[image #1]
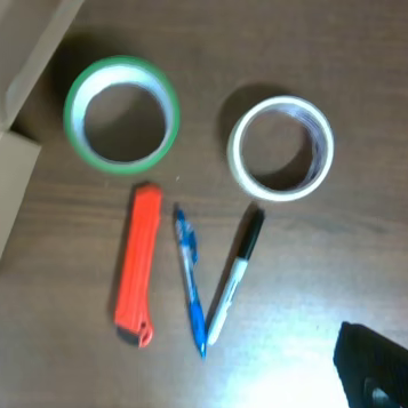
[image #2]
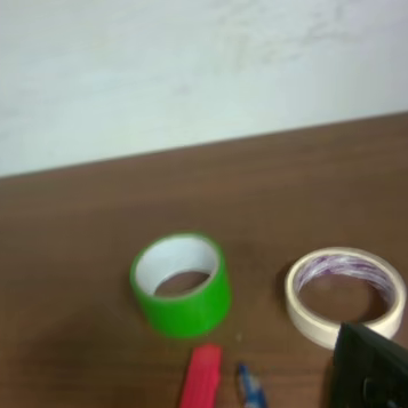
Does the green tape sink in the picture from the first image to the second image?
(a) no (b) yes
b
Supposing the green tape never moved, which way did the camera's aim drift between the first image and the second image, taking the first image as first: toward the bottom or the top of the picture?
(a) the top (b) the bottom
a
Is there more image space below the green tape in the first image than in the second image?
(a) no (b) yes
b
